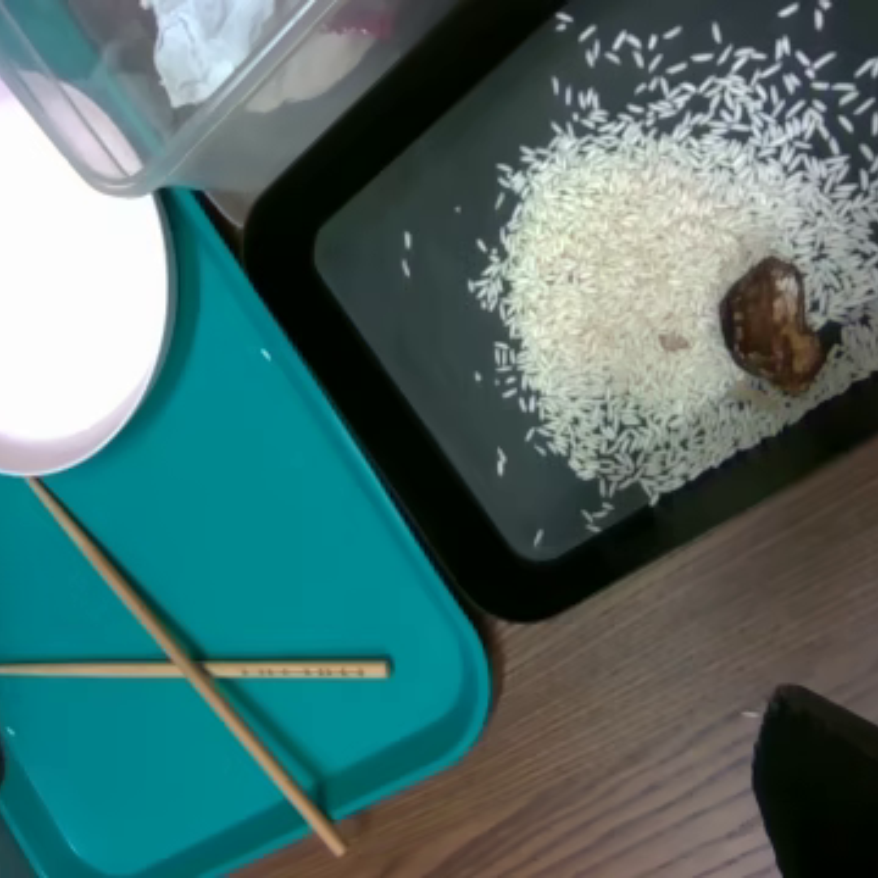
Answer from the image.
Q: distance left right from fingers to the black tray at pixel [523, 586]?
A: 2.3 inches to the right.
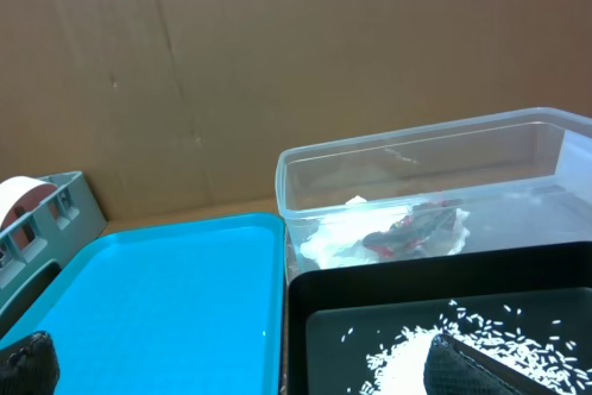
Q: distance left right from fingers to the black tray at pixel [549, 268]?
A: 10.3 inches to the right.
